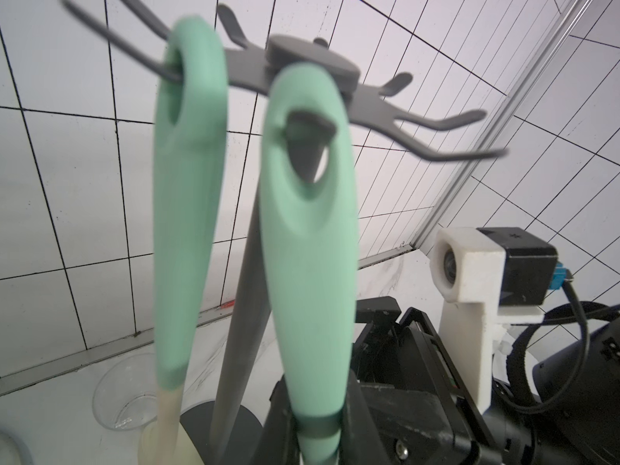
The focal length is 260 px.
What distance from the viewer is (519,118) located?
628mm

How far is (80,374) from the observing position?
0.329 metres

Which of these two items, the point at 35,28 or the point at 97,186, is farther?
the point at 97,186

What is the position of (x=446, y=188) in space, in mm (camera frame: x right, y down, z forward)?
(398, -120, 751)

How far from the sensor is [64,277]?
0.322 metres

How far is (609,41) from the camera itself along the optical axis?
0.502 metres

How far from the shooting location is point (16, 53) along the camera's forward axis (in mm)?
200

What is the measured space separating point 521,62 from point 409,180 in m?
0.330

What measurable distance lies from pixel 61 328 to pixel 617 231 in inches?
38.85

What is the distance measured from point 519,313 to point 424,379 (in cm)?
5.5

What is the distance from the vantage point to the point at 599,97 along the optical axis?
521 millimetres

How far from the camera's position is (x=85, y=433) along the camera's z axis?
29.2 cm

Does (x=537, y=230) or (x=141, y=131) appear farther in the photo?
(x=537, y=230)

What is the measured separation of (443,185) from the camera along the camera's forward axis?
730 millimetres

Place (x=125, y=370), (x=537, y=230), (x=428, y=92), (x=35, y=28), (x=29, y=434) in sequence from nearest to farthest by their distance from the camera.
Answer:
1. (x=35, y=28)
2. (x=29, y=434)
3. (x=125, y=370)
4. (x=428, y=92)
5. (x=537, y=230)

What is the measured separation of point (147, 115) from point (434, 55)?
0.414 meters

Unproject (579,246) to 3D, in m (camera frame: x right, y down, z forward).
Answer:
(0.611, 0.029, 0.571)

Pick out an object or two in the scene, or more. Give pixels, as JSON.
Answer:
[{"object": "hook", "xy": [307, 124]}, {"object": "cream-necked spatula", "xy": [187, 202]}]
